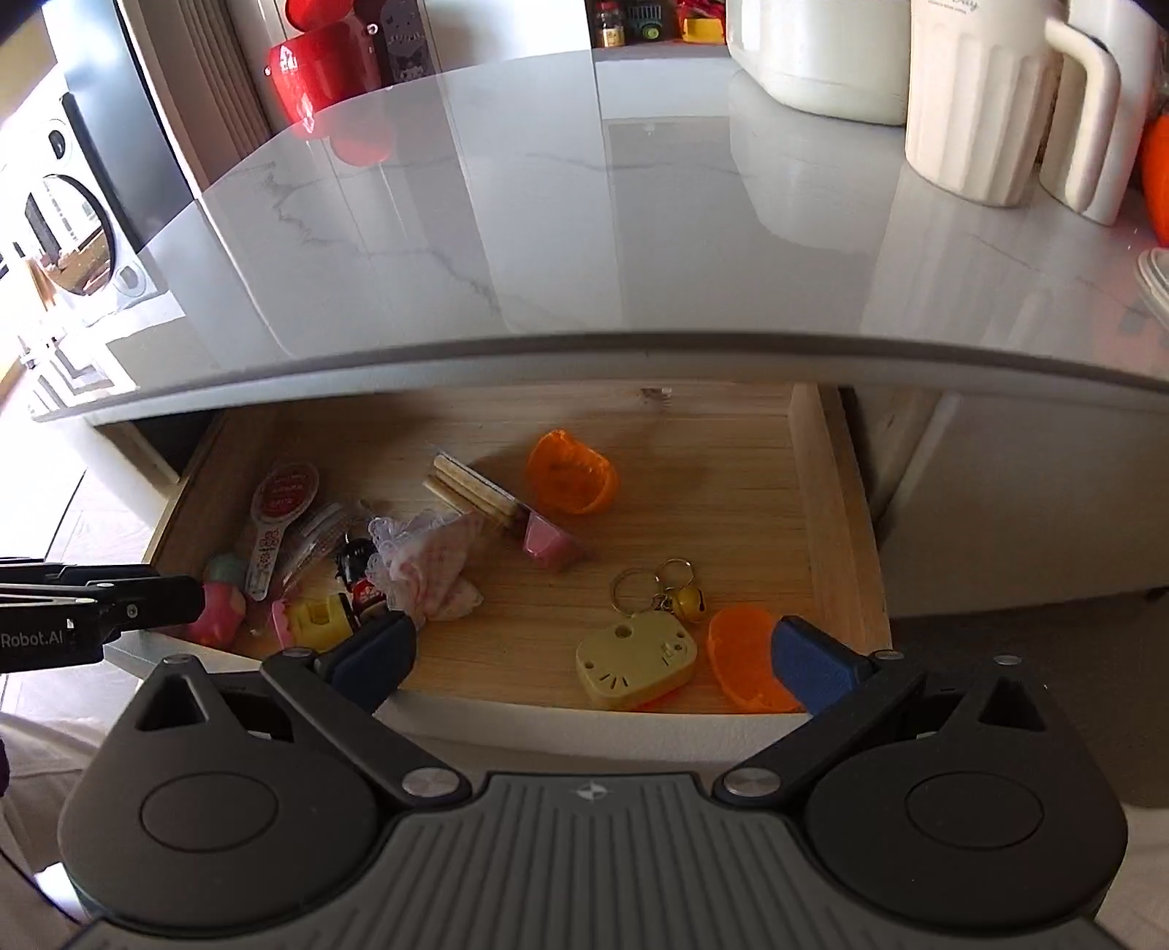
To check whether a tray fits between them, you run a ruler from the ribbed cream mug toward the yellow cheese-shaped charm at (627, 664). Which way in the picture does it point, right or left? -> left
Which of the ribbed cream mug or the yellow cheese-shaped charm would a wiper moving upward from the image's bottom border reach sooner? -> the yellow cheese-shaped charm
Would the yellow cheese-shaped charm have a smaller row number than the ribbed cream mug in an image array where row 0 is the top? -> no
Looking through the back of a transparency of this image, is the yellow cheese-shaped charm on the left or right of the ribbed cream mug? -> right
